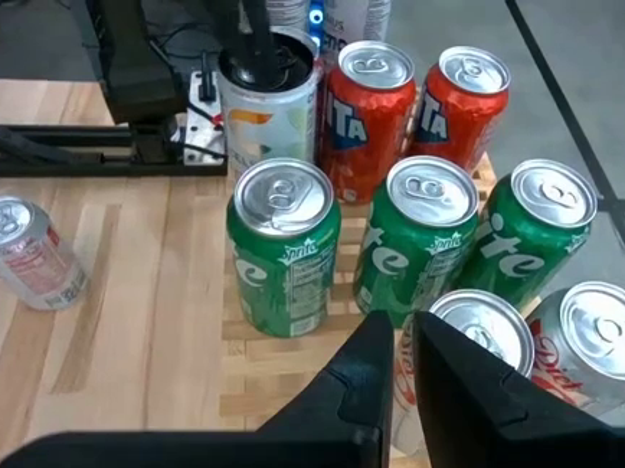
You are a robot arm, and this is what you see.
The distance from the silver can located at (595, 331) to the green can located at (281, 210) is seventeen centimetres.
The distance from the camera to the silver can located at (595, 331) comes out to twenty-three centimetres.
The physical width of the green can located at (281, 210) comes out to six centimetres.
